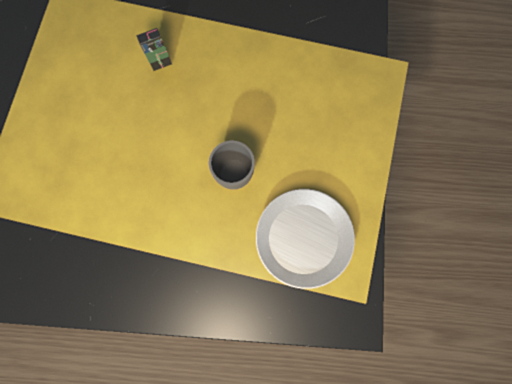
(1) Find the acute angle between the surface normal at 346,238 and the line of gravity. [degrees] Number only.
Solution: 48
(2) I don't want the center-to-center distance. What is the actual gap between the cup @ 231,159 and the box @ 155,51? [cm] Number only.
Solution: 18.3
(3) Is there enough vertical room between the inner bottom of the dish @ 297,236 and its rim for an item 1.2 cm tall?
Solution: yes
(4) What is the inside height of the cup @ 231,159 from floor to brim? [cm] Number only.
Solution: 6.7
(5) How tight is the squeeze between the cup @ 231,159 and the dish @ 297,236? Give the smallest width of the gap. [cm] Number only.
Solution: 4.5
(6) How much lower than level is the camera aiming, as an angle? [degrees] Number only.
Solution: 80
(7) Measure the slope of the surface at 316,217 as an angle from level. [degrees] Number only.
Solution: 0
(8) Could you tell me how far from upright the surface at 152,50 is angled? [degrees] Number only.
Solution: 0
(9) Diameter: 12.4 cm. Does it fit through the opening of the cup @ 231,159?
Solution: no
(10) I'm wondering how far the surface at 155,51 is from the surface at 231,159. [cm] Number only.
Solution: 20.3
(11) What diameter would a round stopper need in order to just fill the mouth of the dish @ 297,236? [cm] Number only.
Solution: 14.4
